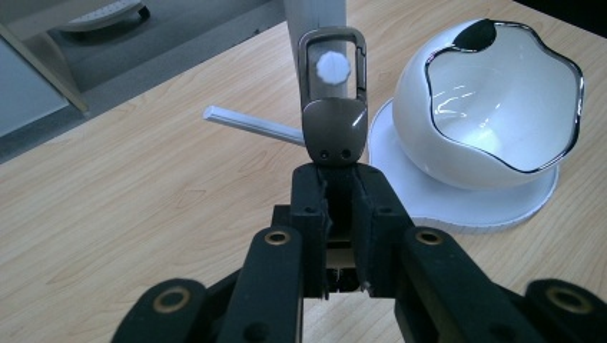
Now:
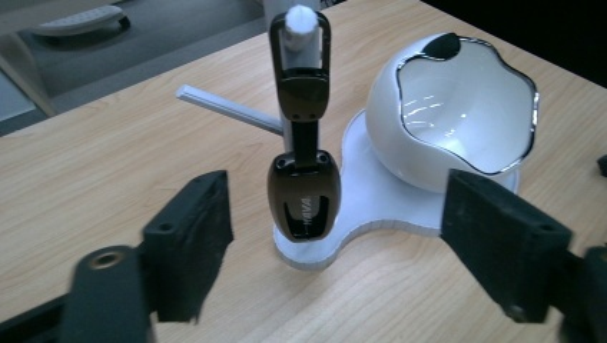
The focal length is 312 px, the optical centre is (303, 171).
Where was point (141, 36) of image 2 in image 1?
[160, 25]
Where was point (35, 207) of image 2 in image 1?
[78, 211]
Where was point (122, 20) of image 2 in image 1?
[141, 11]
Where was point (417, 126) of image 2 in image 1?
[448, 116]
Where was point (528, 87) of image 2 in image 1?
[573, 73]
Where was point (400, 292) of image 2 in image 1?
hidden
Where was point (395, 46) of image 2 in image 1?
[423, 27]
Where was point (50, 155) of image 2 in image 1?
[87, 159]
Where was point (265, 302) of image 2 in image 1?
hidden
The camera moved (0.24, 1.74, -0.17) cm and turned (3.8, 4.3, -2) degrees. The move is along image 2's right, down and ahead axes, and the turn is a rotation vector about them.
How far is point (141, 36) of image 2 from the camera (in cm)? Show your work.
Same point in image 1: (160, 25)
Lens distortion: small
With the camera's turn undone = (160, 25) rotated by (-3.8, -4.3, 2) degrees = (140, 39)
Shift in y = 39 - 36 = 3 px, too small to triangulate
Depth ≈ 157.6 cm
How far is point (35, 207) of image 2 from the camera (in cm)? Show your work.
Same point in image 1: (78, 211)
Lens distortion: small
With the camera's turn undone = (78, 211) rotated by (-3.8, -4.3, 2) degrees = (36, 226)
Shift in y = 226 - 207 = 19 px
Pixels from centre = 226 - 171 = 55 px
Depth = (focal length × move down - pixels from centre × move ahead) / shift = (312 × 1.74 - 55 × (-0.17)) / 19 = (542.88 - (-9.35)) / 19 = 552.23 / 19 = 29.1 cm
